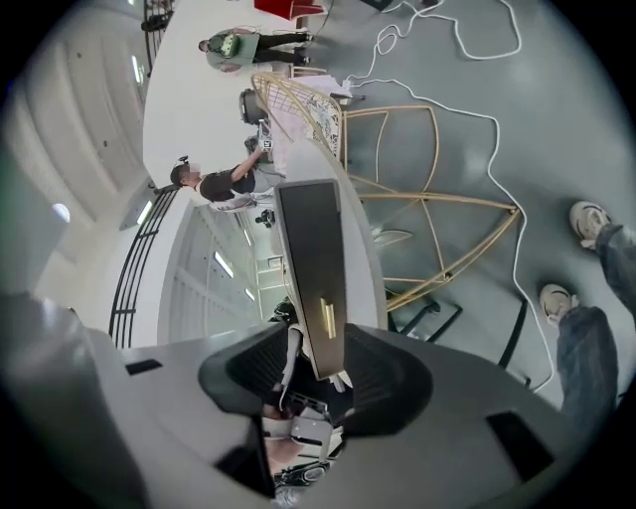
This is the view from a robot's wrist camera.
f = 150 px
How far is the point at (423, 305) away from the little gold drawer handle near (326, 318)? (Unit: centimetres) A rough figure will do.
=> 88 cm
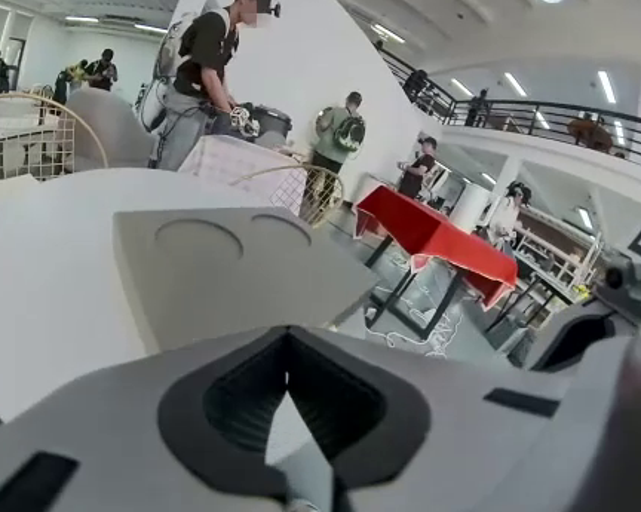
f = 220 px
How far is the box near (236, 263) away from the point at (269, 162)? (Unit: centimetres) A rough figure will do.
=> 109 cm
